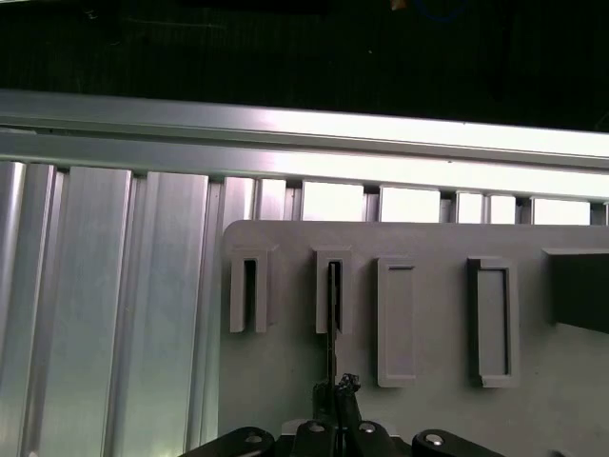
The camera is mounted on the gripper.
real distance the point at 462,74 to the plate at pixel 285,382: 41.5 inches.
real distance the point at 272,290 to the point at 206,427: 2.9 inches.
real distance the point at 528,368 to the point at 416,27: 41.3 inches.
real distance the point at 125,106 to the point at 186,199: 2.2 inches.
